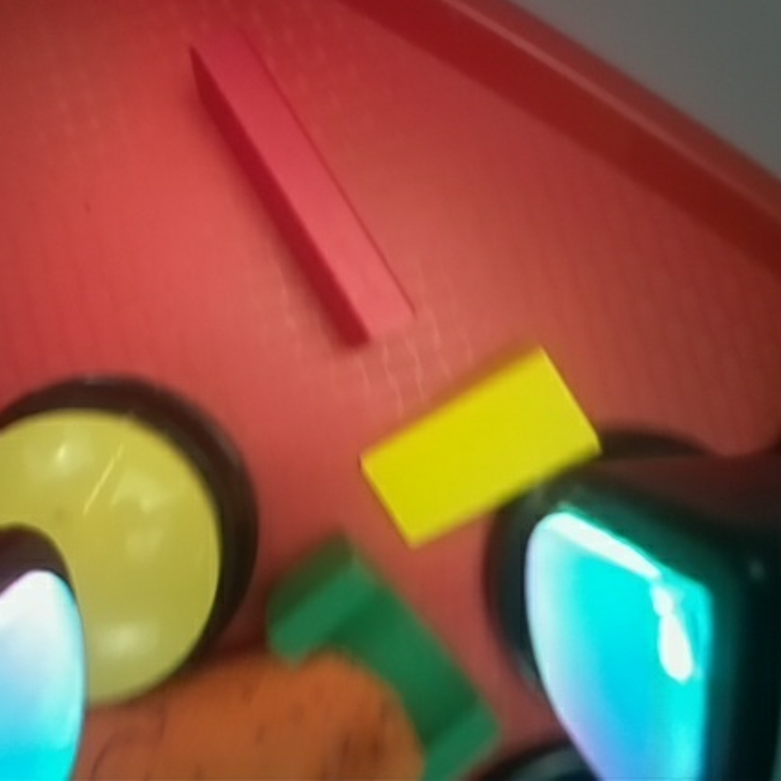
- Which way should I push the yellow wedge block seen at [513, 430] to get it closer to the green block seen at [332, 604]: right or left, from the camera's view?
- left
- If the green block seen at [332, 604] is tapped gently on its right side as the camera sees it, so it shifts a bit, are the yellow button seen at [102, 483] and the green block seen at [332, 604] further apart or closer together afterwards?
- closer together
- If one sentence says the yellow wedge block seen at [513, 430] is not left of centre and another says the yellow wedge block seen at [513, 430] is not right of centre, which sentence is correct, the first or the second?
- the first
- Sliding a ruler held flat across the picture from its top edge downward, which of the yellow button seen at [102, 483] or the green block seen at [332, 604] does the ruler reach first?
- the yellow button
